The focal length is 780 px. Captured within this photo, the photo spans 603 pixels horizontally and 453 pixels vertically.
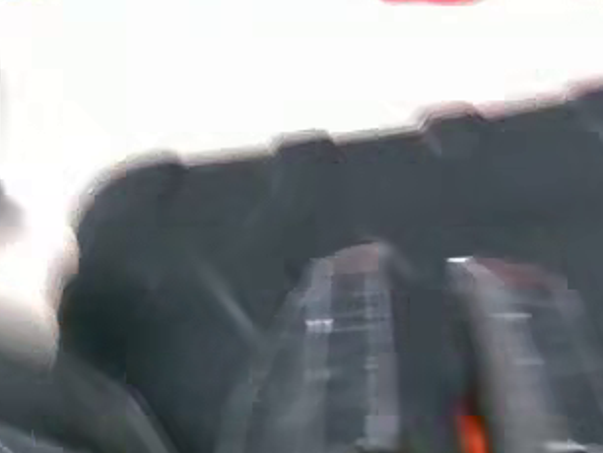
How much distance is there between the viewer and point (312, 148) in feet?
0.82

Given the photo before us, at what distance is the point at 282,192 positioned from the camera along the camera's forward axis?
0.745 ft

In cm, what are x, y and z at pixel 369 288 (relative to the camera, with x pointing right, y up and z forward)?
(0.7, -0.6, 7.9)

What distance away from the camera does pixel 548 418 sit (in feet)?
0.21

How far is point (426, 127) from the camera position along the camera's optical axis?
0.24 meters

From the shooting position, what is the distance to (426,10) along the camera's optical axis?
0.47 metres

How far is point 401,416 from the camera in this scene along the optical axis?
6.4 centimetres

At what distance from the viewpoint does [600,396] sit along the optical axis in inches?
2.55

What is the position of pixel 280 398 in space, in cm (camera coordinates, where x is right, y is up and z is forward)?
(-0.2, -1.5, 6.6)

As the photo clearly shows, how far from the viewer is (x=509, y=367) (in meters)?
0.07

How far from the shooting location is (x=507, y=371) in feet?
0.22

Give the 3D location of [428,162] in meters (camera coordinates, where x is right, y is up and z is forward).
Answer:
(0.037, 0.018, 0.220)
